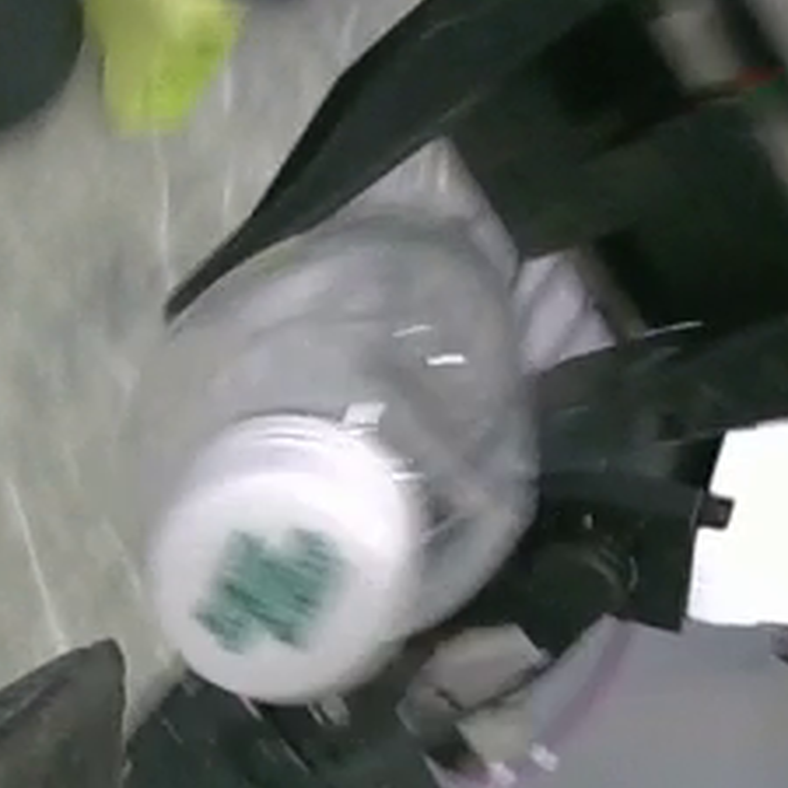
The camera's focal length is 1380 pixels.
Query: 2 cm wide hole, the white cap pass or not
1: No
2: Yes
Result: 1
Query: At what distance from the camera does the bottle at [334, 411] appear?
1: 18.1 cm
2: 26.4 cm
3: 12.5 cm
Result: 1
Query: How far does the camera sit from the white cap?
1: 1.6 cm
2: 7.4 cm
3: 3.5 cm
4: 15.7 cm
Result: 4
